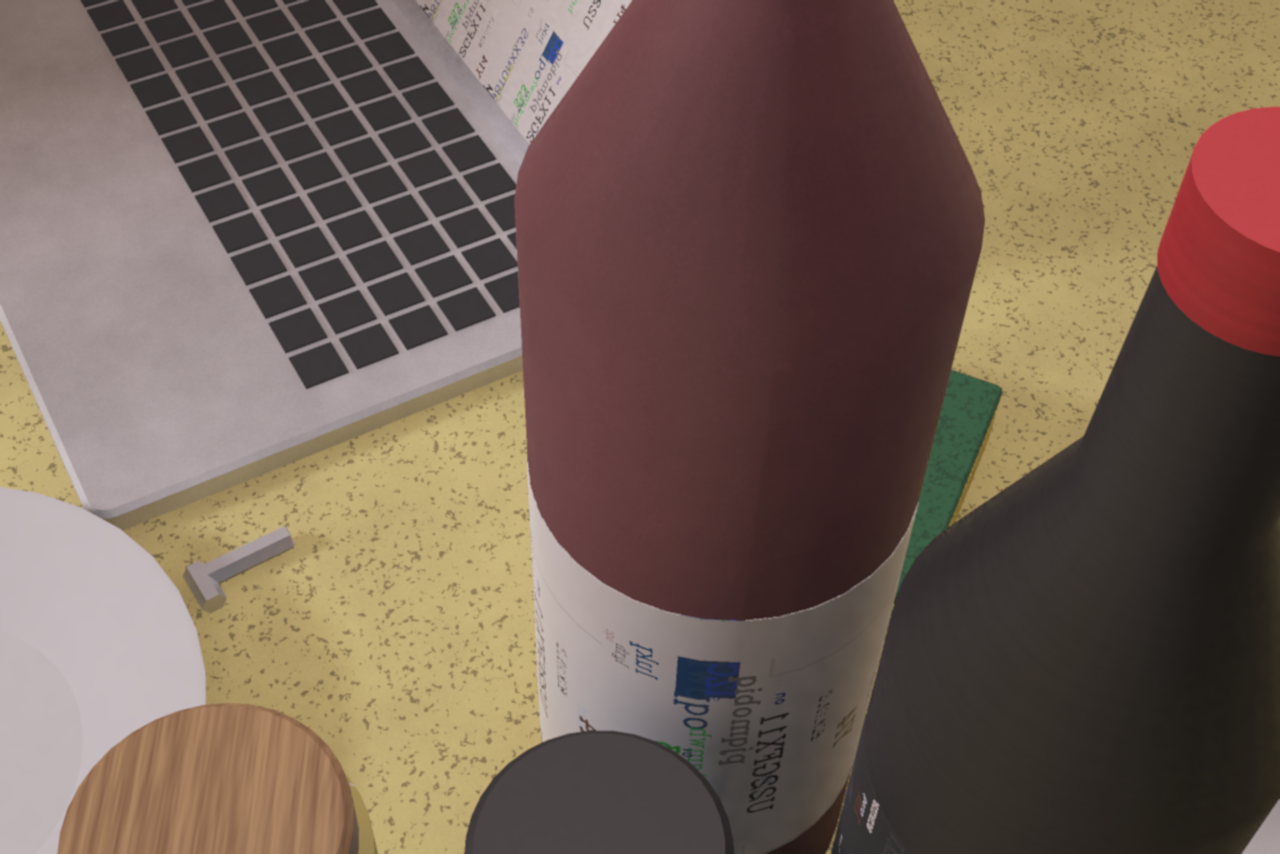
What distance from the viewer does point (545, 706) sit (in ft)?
1.386

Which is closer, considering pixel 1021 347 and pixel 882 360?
pixel 882 360

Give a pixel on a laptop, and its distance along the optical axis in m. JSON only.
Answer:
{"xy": [263, 221], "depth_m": 0.619}

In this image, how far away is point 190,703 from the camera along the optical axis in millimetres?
473

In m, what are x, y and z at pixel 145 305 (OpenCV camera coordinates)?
(-0.178, -0.044, 0.589)

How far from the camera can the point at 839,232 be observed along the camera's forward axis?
272 millimetres

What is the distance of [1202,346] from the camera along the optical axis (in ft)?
0.719

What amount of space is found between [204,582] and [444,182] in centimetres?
19.4

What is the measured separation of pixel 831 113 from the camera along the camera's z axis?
264 mm

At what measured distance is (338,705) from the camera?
50.0 cm

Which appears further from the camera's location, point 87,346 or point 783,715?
point 87,346

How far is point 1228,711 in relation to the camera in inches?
10.36

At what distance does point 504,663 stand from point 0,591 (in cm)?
16.0

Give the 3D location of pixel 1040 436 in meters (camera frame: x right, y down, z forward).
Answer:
(0.140, 0.003, 0.575)

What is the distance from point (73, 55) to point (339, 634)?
308mm

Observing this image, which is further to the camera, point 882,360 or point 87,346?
point 87,346

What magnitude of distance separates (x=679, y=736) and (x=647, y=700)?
0.014 m

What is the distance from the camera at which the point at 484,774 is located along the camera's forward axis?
0.486m
